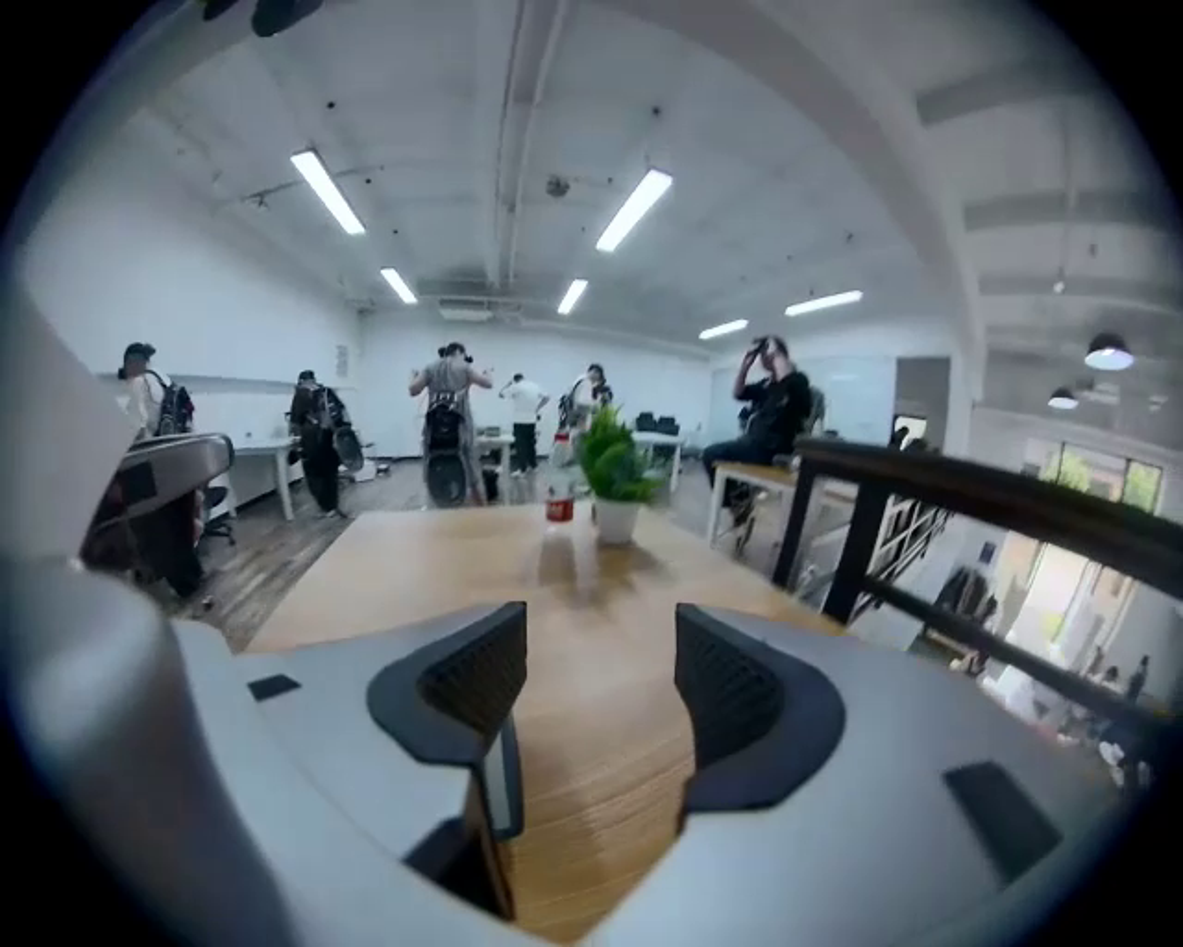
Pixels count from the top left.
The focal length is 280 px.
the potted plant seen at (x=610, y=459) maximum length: 25.6 centimeters
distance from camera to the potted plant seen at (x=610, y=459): 51.5 centimeters
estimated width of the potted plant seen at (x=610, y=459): 11.3 centimeters
